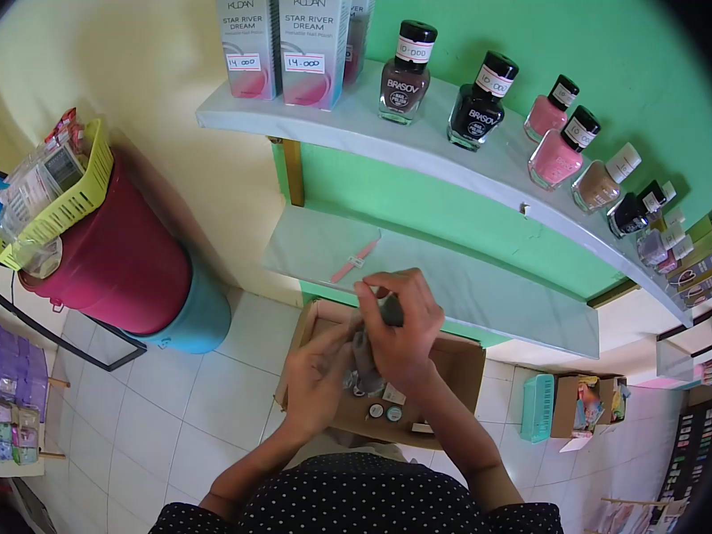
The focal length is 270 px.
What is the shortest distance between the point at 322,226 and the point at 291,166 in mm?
95

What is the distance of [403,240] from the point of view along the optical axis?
37.3 cm

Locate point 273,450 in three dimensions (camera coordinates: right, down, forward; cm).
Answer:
(-7.8, 18.2, 21.8)

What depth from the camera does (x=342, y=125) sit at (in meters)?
0.135

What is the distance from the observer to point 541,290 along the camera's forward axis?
37.6 centimetres

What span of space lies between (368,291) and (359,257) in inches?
5.11

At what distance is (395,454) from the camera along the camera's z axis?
0.556m

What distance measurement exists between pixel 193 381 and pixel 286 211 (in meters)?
0.818

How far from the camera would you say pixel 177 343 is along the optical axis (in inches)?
24.94

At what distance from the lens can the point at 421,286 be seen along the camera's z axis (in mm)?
219

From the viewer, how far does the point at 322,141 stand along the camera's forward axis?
0.457 feet

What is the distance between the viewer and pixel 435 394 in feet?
0.848

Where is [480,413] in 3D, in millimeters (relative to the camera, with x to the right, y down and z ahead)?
(501, 564, 880)

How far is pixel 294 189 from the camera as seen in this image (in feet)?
1.155

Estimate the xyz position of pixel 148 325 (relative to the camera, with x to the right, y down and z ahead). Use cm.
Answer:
(-50.0, 14.0, 51.3)

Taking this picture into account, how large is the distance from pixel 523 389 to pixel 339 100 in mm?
1235
